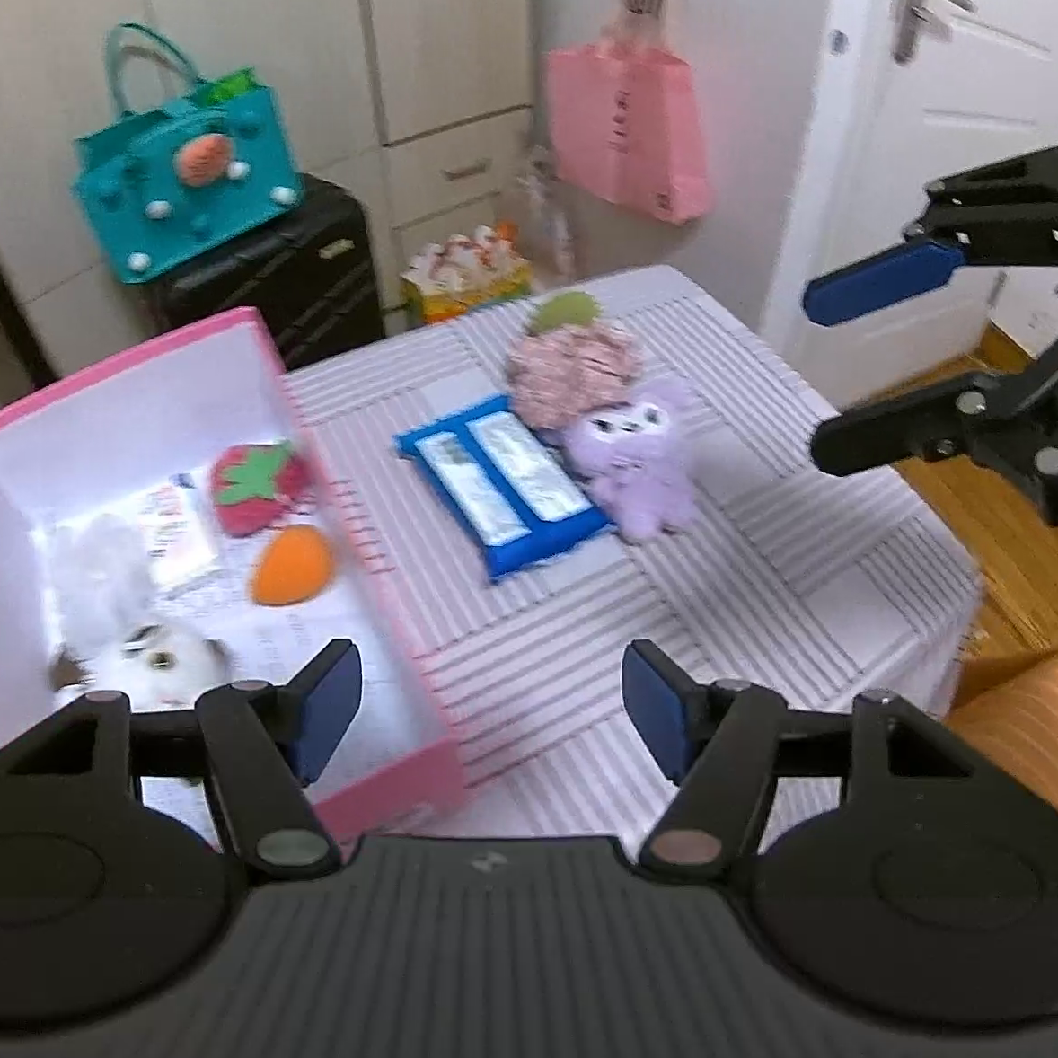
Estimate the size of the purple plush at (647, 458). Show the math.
Actual size ≈ 8.6 cm
Edge pixels: (619, 406), (685, 527)
Size in the image = √((685 − 619)² + (527 − 406)²) = 138 px
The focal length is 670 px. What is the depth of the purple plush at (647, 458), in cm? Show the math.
Distance = focal length × actual size ÷ size in the image = 670 × 8.6 ÷ 138 = 41.8 cm
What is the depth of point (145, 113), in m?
0.767
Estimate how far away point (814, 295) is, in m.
0.194
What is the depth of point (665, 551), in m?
0.388
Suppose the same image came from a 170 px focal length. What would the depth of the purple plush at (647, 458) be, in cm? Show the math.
Distance = focal length × actual size ÷ size in the image = 170 × 8.6 ÷ 138 = 10.6 cm
